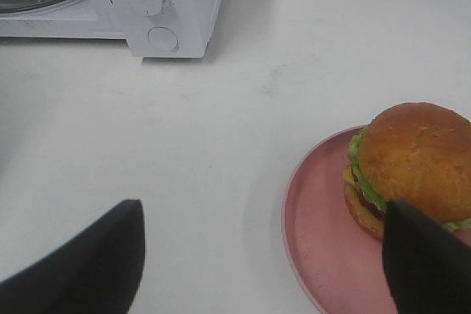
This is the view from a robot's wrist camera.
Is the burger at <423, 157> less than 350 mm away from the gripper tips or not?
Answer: Yes
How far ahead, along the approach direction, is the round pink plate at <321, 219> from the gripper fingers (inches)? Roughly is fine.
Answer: 9 in
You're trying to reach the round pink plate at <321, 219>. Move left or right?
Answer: Right
